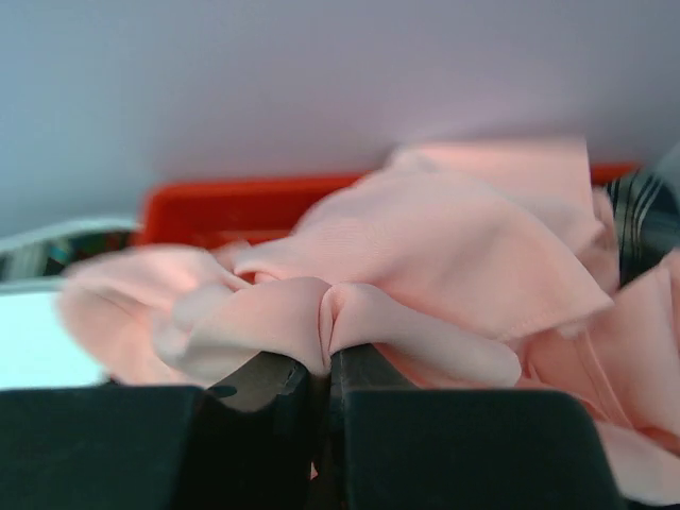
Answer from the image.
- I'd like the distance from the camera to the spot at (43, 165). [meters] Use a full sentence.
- The distance from the camera to the spot at (43, 165) is 0.373 metres.
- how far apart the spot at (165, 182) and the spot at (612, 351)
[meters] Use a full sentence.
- In the real scene, the spot at (165, 182) and the spot at (612, 351) are separated by 0.400 metres, point to point.
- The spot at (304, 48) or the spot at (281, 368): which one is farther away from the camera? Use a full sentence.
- Between the spot at (304, 48) and the spot at (281, 368), the one lying at greater depth is the spot at (304, 48).
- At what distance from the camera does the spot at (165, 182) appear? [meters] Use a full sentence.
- The photo places the spot at (165, 182) at a depth of 0.406 metres.
